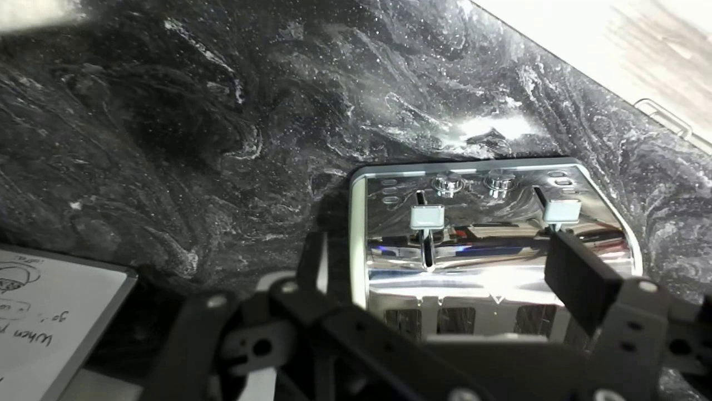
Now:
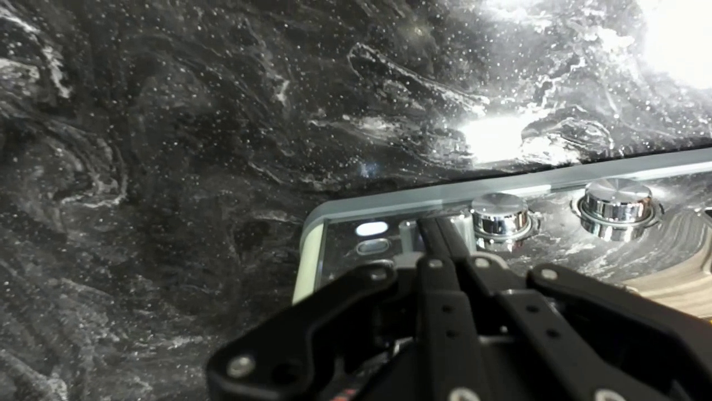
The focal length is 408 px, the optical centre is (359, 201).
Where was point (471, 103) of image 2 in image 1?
[443, 125]
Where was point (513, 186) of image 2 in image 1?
[458, 168]
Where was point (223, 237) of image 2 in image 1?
[306, 181]
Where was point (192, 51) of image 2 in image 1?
[309, 88]
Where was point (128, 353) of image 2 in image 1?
[238, 241]
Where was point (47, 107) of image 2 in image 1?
[229, 107]
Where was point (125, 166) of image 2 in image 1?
[262, 139]
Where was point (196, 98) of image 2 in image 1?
[306, 110]
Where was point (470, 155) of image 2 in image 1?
[440, 150]
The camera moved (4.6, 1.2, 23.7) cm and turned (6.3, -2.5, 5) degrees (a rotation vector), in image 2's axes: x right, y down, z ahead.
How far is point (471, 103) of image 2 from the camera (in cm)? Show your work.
Match in image 1: (443, 125)
Lens distortion: small
Without the rotation = (443, 125) rotated by (-6.3, 2.5, -5) degrees = (455, 162)
Disparity in y = 162 - 103 = 59 px
Pixels from centre = 162 - 201 = -39 px
Depth = (focal length * move down - pixels from centre * move ahead) / disparity = (408 * 1.2 - (-39) * 23.7) / 59 = (489.6 - (-924.3)) / 59 = 1413.9 / 59 = 24.0 cm
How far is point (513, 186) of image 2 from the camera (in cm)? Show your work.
Match in image 1: (458, 168)
Lens distortion: small
Without the rotation = (458, 168) rotated by (-6.3, 2.5, -5) degrees = (475, 203)
Disparity in x = 475 - 513 = -38 px
Pixels from centre = 475 - 359 = 116 px
Depth = (focal length * move right - pixels from centre * move ahead) / disparity = (408 * 4.6 - 116 * 23.7) / (-38) = (1876.8 - 2749.2) / (-38) = -872.4 / (-38) = 23.0 cm
